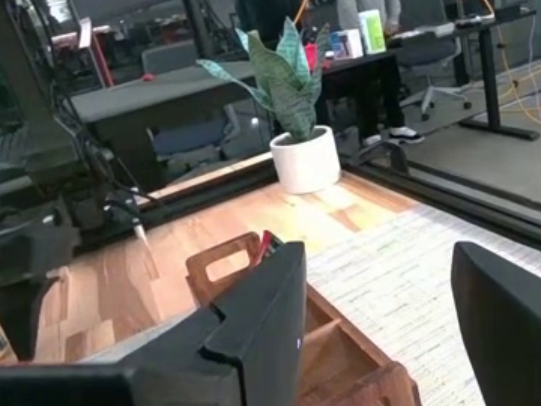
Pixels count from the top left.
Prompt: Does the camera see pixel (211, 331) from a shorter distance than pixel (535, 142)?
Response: yes

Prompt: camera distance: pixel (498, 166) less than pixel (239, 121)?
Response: yes

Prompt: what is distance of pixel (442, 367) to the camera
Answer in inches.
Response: 12.9

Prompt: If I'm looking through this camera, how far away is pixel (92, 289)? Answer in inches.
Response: 24.2

